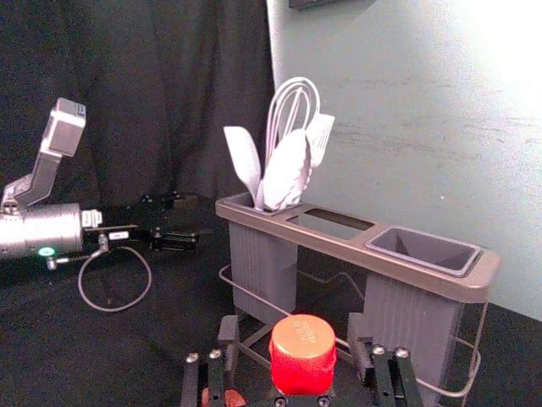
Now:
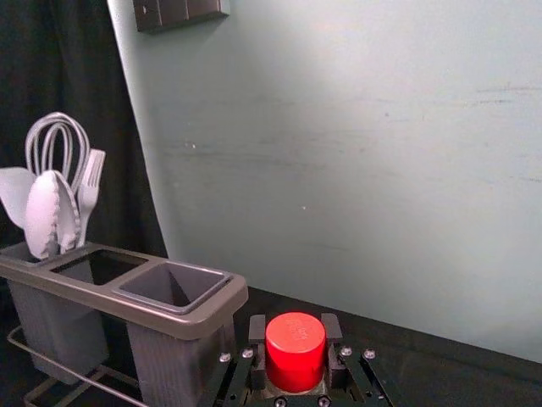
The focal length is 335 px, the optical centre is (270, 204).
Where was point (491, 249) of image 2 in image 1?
out of view
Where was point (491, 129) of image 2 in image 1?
out of view
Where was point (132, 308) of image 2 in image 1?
[394, 263]
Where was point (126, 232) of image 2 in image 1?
hidden
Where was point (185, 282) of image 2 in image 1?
[414, 248]
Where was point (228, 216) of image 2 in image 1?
[352, 196]
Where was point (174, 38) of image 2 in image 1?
[324, 13]
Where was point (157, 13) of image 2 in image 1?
out of view
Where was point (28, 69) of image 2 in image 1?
[192, 42]
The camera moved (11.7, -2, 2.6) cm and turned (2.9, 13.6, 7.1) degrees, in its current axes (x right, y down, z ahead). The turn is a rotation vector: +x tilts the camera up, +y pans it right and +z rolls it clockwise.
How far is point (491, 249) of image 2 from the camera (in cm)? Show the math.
Match in image 1: out of view, so can't triangulate
Estimated depth ≈ 60.8 cm
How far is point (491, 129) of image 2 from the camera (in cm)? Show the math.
Match in image 1: out of view, so can't triangulate
Estimated depth ≈ 55.8 cm
